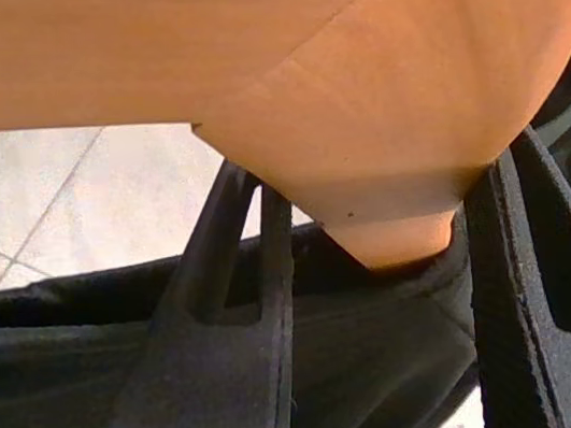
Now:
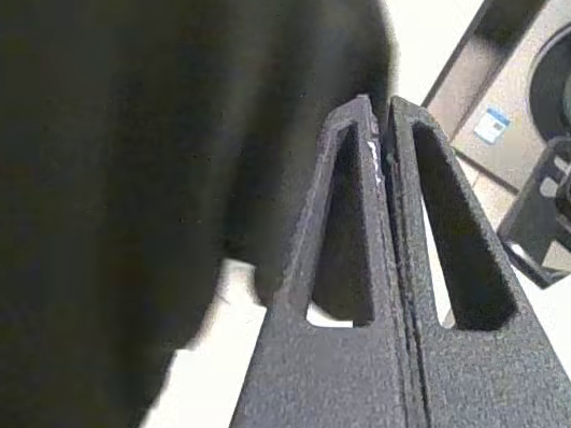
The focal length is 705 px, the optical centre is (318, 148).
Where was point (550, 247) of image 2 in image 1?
hidden
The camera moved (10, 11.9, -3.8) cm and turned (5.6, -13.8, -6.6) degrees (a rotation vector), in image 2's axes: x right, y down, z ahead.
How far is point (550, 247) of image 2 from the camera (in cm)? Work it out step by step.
Match in image 1: hidden, so can't triangulate
Depth by eye ≈ 66.0 cm
